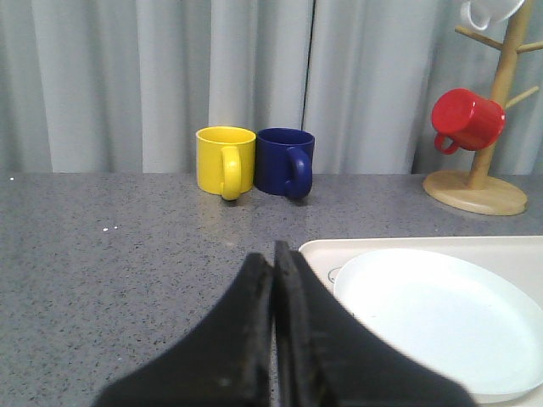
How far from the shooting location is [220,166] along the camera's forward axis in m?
0.591

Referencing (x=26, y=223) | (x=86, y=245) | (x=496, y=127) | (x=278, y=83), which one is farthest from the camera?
(x=278, y=83)

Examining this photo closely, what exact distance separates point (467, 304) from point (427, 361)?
0.098 m

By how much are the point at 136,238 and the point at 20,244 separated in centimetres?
12.2

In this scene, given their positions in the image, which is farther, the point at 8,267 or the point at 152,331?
the point at 8,267

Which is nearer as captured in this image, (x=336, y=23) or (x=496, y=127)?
(x=496, y=127)

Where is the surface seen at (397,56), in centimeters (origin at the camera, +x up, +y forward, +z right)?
(19.9, 64.9, 19.4)

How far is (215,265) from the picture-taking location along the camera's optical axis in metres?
0.445

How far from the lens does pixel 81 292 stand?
396mm

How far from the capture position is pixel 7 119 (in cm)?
65.1

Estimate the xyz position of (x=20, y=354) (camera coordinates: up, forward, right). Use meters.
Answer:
(-0.132, 0.324, -0.194)

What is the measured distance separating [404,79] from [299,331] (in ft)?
2.112

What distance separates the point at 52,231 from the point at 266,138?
32.7cm

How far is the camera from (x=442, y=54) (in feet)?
2.203

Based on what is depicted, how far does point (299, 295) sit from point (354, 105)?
63.2 centimetres

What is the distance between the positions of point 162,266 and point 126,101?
0.333 m

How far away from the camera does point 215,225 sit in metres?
0.527

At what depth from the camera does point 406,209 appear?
1.958 feet

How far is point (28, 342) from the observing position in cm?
33.6

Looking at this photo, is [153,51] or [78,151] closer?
[153,51]

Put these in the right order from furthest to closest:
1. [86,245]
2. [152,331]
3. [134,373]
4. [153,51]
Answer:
[153,51]
[86,245]
[152,331]
[134,373]

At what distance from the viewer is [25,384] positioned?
29.9 centimetres

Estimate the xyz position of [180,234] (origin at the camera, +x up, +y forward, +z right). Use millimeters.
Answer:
(-60, 502, -111)
